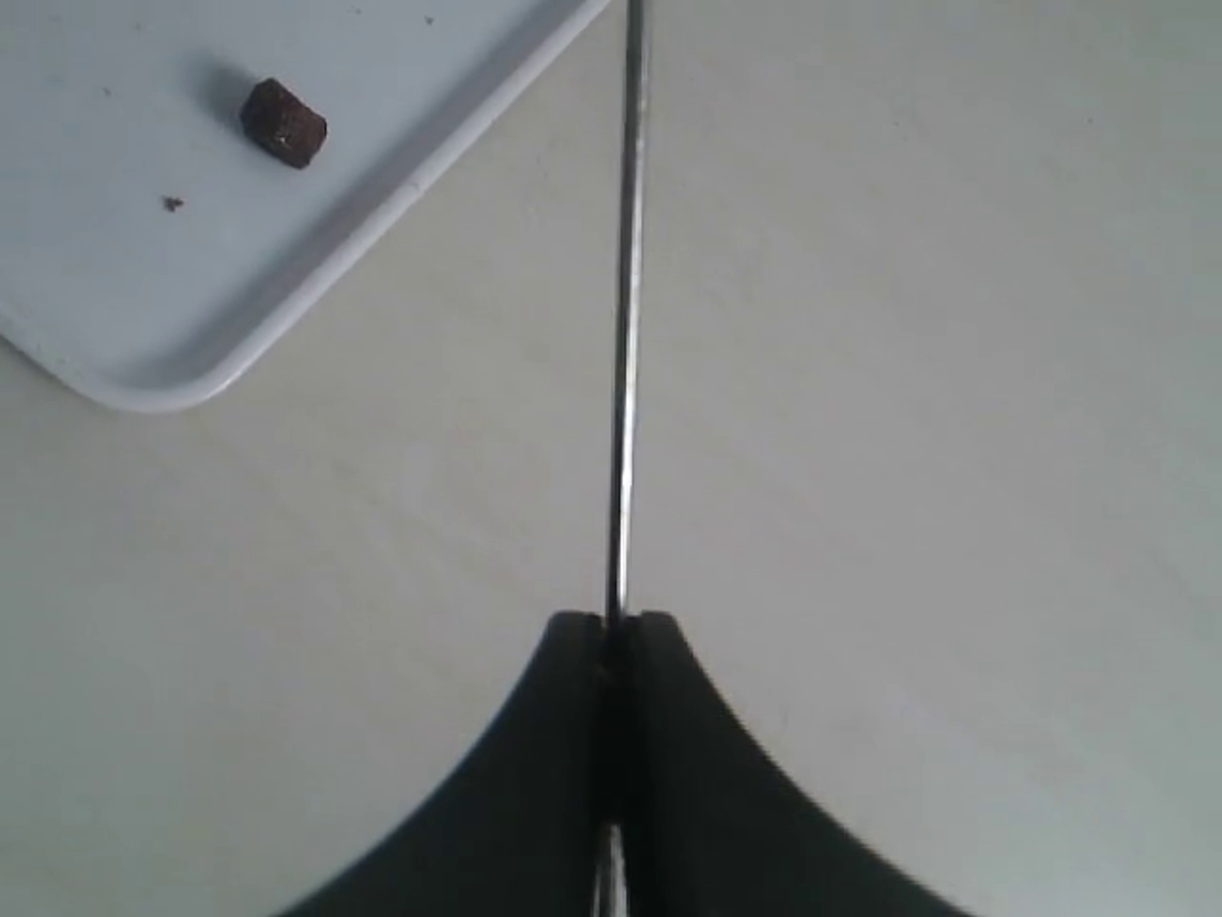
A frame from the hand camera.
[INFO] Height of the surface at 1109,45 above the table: 0 millimetres.
